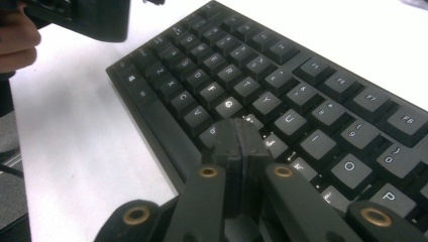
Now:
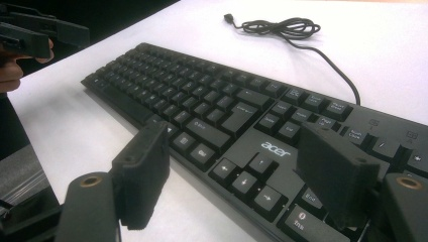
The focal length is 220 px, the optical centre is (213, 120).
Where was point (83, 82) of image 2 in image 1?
[109, 71]
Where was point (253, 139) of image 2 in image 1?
out of view
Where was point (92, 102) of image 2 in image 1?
[124, 117]
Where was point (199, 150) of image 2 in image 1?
out of view
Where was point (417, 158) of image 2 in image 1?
out of view
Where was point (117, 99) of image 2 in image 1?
[174, 147]
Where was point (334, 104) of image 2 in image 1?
out of view
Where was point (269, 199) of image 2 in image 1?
out of view
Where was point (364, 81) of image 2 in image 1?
out of view
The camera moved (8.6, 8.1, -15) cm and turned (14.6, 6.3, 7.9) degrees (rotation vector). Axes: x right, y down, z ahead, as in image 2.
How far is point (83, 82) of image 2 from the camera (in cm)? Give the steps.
In image 1: (109, 71)
Lens distortion: small
Corrected for the turn = (109, 71) rotated by (-14.6, -6.3, -7.9) degrees = (77, 144)
Disparity in y = 144 - 82 = 62 px
Pixels from centre = 144 - 120 = 24 px
Depth = (focal length · move down - pixels from centre · move ahead) / disparity = (220 · 8.1 - 24 · (-15)) / 62 = (1782 - (-360)) / 62 = 2142 / 62 = 34.5 cm
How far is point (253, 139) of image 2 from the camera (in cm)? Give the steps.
In image 1: out of view, so can't triangulate
Depth by eye ≈ 17.9 cm
